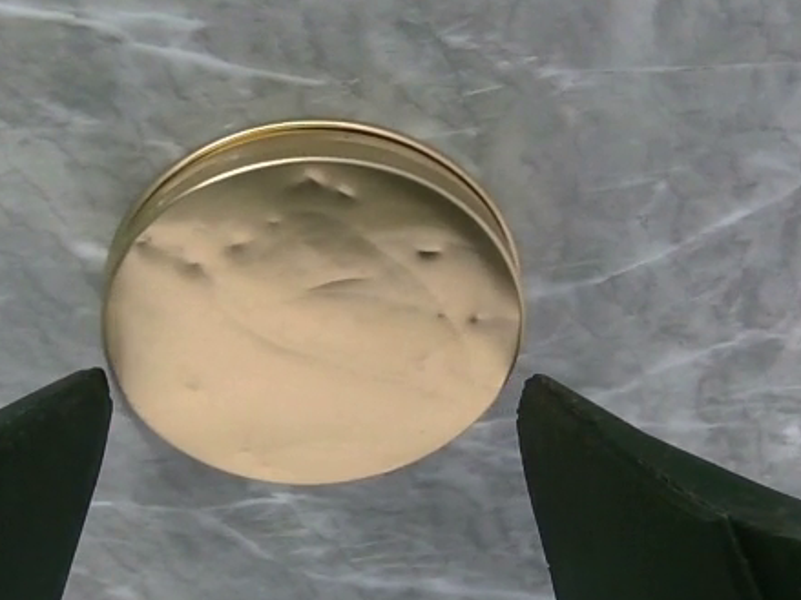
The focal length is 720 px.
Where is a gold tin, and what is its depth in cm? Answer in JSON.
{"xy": [312, 290], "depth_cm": 13.1}
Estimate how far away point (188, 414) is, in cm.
14.9
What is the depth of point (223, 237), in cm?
12.4
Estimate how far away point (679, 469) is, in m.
0.092
